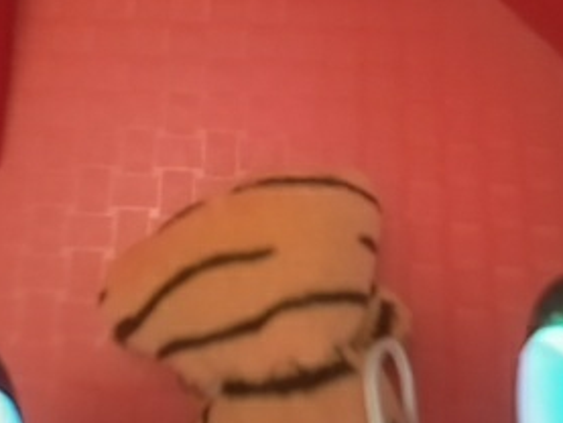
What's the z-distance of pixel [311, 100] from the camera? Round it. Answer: Depth: 14 cm.
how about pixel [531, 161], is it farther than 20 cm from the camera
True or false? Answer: false
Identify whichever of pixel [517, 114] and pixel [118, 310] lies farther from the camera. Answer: Pixel [517, 114] lies farther out.
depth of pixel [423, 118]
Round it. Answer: Looks like 14 cm.
